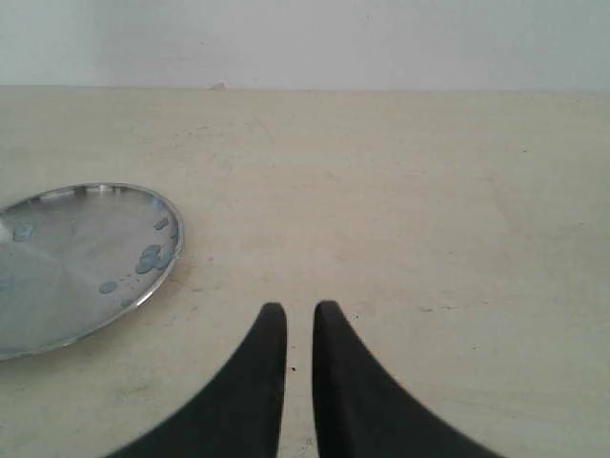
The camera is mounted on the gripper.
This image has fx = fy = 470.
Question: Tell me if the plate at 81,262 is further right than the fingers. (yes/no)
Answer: No

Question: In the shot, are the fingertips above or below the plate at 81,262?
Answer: Below

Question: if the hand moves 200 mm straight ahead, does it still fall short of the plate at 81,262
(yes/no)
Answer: Yes

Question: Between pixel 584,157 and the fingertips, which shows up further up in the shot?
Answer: Pixel 584,157

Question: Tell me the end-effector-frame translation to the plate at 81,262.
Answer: Left: 182 mm, down: 107 mm and forward: 254 mm

